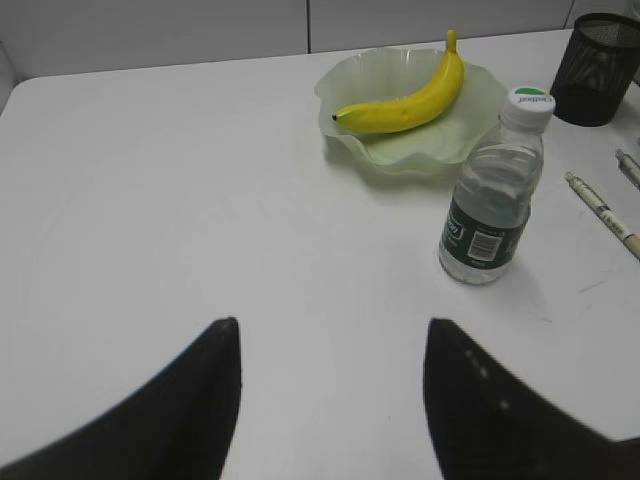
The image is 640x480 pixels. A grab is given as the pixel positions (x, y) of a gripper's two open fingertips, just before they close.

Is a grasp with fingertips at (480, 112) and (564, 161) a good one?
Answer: Yes

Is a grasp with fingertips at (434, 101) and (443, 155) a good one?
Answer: No

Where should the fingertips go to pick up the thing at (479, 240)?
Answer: [[475, 133], [556, 153]]

